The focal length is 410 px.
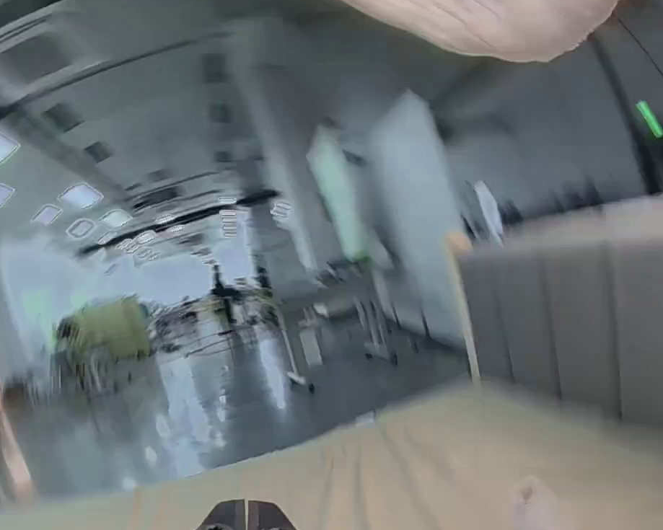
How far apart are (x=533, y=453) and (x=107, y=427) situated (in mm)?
3422

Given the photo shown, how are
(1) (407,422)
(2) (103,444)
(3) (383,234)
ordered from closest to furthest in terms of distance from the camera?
(1) (407,422) → (2) (103,444) → (3) (383,234)

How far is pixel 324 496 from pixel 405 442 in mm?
238

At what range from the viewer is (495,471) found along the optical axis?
0.627m

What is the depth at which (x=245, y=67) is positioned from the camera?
4612 millimetres

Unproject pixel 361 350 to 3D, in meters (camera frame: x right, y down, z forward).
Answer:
(0.306, 0.815, 3.936)

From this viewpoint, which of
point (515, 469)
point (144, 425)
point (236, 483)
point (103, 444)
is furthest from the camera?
point (144, 425)

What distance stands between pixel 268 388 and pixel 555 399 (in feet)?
9.339

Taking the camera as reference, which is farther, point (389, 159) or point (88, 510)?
point (389, 159)

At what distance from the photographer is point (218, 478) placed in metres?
0.791

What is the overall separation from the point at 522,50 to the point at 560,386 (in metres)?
0.810

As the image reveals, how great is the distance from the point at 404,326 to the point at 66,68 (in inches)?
157.28

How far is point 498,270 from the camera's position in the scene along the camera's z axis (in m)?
0.877

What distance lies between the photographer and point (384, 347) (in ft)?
12.426

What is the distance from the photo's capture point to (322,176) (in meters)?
4.532

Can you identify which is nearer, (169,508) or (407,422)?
(169,508)

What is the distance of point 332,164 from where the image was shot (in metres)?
4.074

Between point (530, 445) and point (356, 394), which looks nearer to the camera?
point (530, 445)

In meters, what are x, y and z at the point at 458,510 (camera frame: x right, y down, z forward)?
(0.214, 0.365, 0.543)

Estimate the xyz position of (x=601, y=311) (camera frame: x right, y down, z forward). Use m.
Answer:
(0.469, 0.060, 0.619)

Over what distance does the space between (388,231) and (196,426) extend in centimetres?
239.9

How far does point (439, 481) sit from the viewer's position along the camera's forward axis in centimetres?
64.2

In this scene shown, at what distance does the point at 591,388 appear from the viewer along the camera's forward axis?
65.1 centimetres
